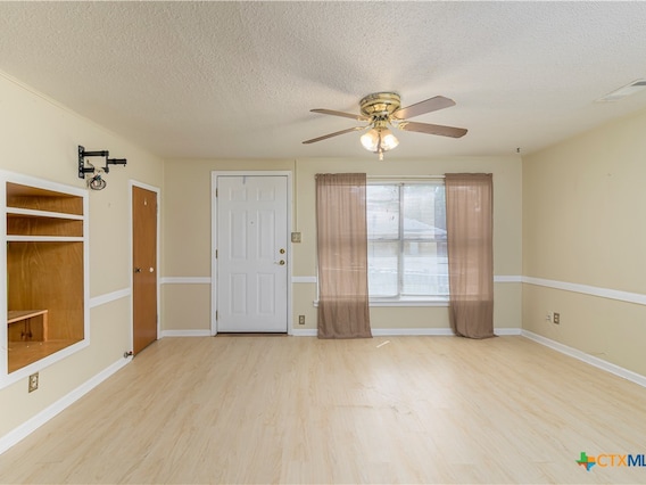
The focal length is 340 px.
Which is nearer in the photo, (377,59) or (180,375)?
(377,59)

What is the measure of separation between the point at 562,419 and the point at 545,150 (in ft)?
9.78

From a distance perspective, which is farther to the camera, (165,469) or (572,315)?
(572,315)

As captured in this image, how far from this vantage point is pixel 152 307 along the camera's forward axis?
398cm

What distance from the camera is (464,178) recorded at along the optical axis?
4.36 m

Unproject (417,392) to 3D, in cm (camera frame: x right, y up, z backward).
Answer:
(78, -123, -279)

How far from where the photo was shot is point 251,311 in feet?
14.3

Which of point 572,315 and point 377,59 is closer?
point 377,59

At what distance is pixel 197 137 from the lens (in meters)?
3.32

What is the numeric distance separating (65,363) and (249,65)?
2560mm

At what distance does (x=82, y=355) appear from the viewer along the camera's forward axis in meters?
2.68

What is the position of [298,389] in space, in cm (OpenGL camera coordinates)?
(-21, -124, -280)

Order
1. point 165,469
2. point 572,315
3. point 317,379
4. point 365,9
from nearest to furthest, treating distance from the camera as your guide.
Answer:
1. point 365,9
2. point 165,469
3. point 317,379
4. point 572,315

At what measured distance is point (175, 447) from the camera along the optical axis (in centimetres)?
200

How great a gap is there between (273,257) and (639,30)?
366cm

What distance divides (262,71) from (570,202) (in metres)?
3.47

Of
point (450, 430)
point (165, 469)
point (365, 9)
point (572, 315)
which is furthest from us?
point (572, 315)

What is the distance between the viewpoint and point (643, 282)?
115 inches

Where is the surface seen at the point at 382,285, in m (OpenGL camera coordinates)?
(0.78, -0.56, -4.45)

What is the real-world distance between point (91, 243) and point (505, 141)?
4.20 m

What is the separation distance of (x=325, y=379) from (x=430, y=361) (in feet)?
3.87

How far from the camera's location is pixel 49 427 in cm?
220

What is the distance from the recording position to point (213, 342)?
405cm
